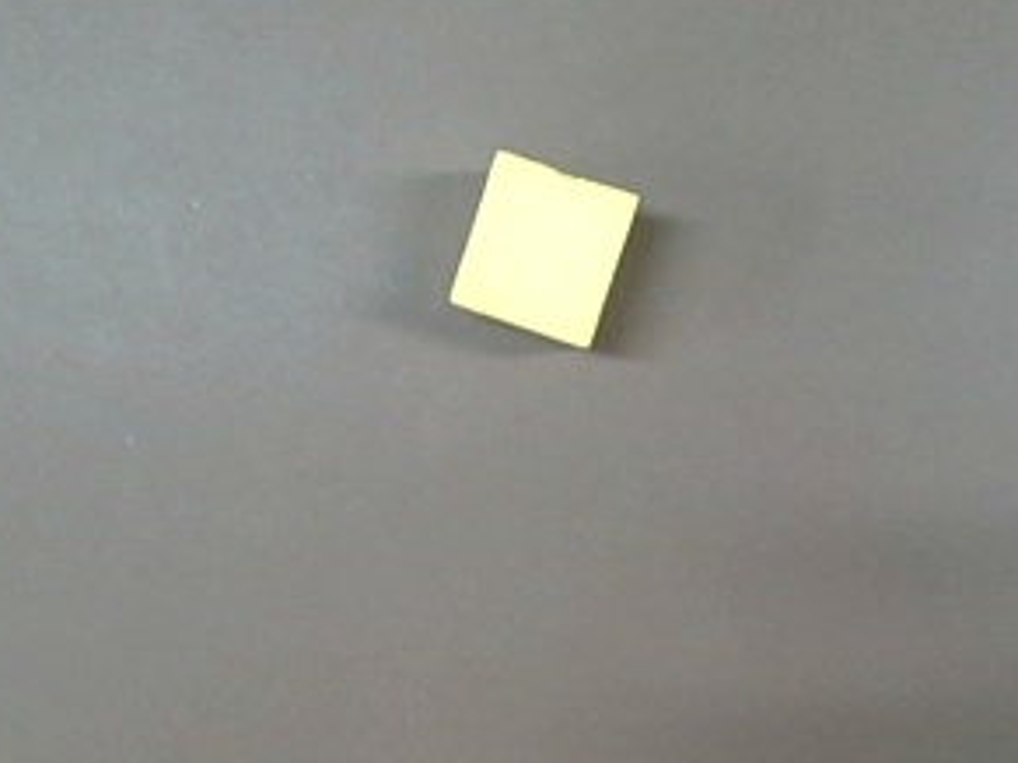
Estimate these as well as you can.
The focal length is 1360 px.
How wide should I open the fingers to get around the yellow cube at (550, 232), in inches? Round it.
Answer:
Close to 2 inches.
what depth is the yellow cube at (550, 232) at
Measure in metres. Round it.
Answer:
The camera is 0.54 metres from the yellow cube at (550, 232).
